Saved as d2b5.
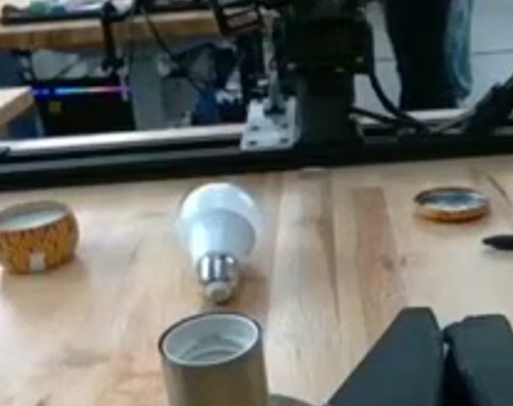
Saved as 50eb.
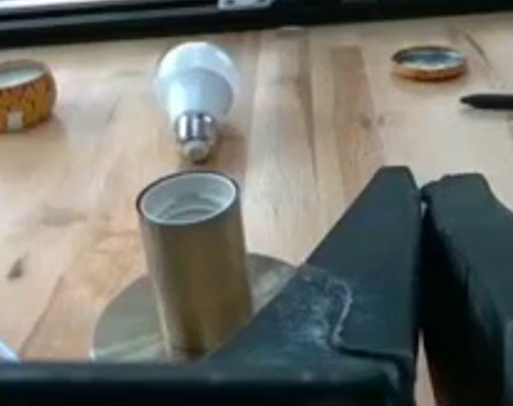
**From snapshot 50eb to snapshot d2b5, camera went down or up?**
up

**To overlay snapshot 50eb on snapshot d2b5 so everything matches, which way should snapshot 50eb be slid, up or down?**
down

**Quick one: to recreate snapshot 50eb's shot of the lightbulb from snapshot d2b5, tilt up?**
no

